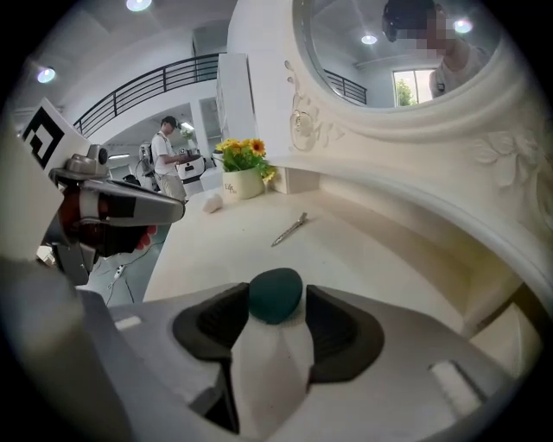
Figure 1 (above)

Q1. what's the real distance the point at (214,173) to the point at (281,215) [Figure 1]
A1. 1.180 m

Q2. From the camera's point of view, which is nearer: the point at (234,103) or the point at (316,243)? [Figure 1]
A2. the point at (316,243)

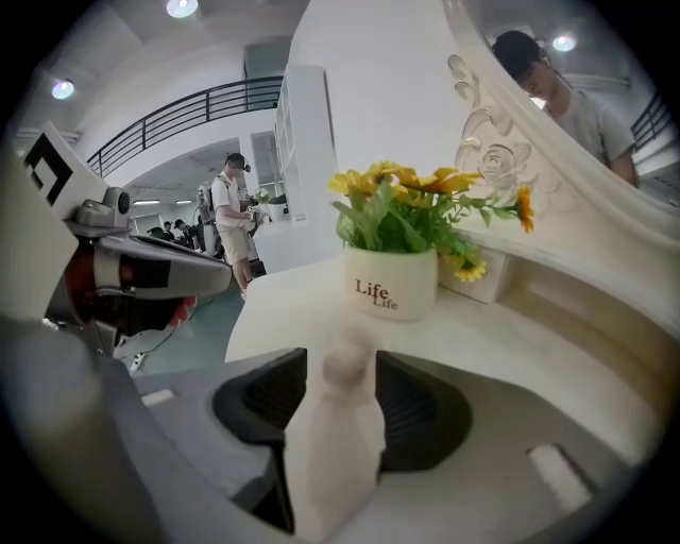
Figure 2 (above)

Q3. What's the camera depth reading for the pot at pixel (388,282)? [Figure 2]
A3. 0.156 m

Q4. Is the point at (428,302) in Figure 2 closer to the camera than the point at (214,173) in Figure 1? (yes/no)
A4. yes

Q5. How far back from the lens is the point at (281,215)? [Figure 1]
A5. 0.249 m

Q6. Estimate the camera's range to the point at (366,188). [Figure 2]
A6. 0.157 m

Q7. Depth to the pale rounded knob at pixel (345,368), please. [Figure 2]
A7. 0.127 m

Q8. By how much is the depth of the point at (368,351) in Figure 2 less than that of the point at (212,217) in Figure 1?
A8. 0.135 m

